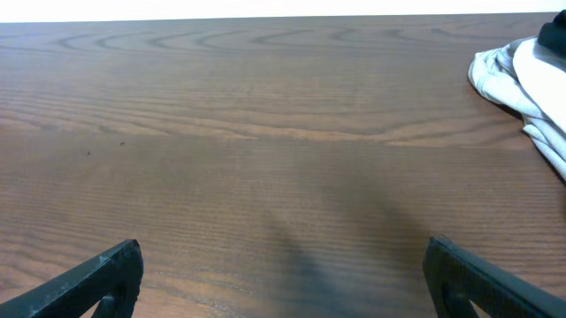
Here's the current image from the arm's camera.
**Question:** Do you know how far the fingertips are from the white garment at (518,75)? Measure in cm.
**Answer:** Something like 37.0 cm.

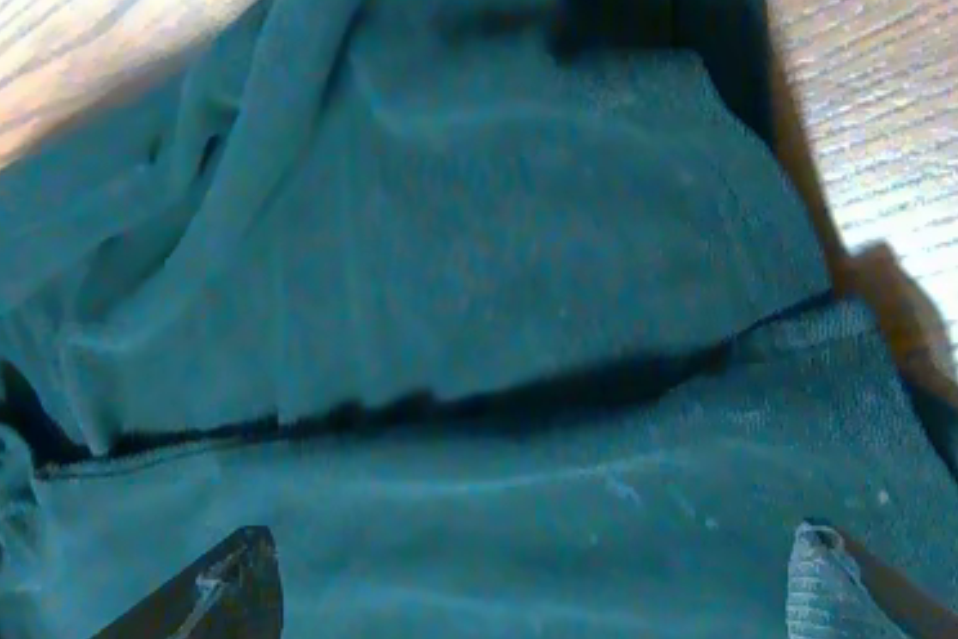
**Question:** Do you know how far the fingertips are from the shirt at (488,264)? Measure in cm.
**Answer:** Something like 13.7 cm.

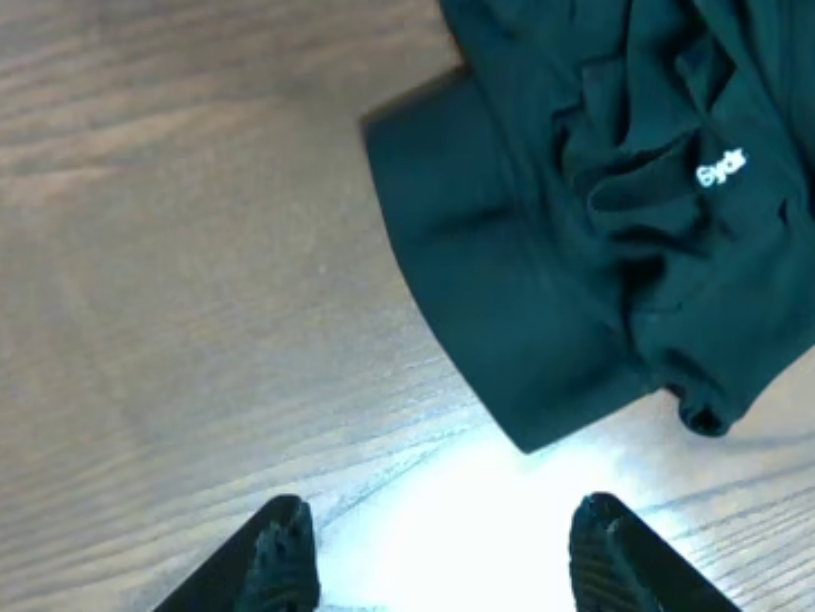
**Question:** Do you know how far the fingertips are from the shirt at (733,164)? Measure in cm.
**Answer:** Something like 27.7 cm.

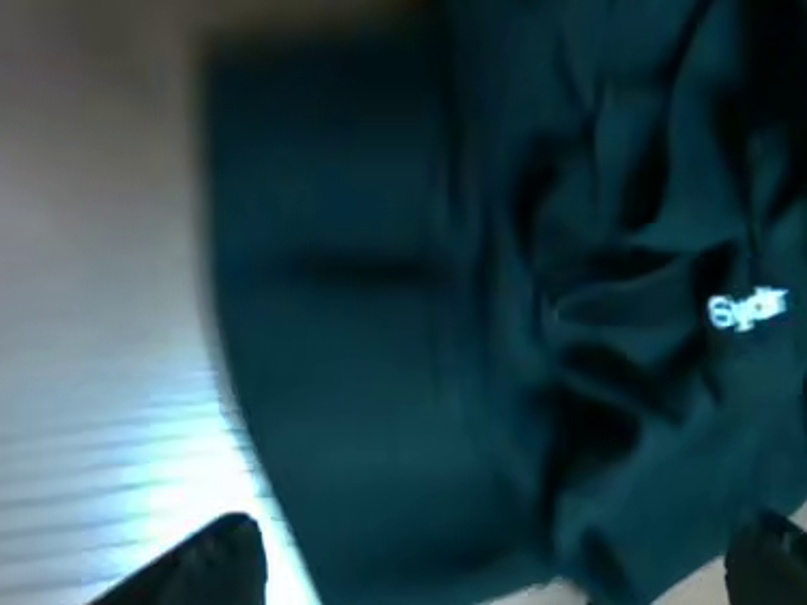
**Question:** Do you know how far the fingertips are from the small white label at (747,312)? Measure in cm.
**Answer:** Something like 14.2 cm.

